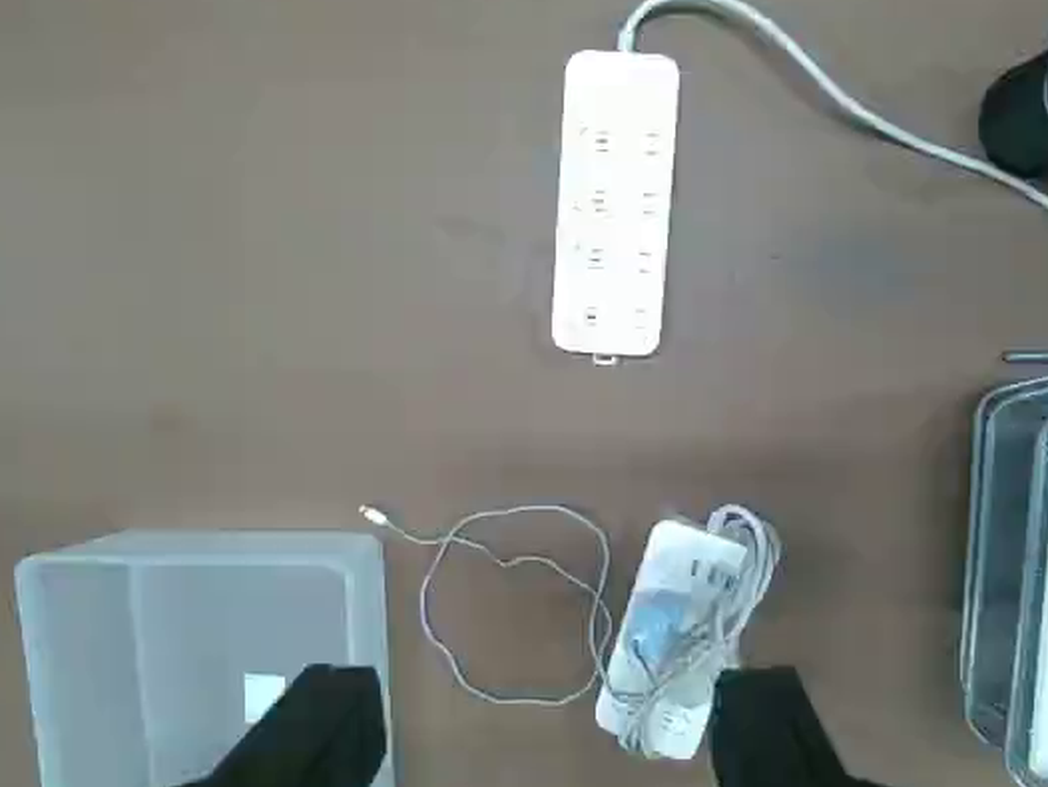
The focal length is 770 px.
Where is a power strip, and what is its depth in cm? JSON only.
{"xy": [620, 94], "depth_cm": 54.6}
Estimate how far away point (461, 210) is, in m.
0.58
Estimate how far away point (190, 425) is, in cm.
61.9
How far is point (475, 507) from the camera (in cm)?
62.3
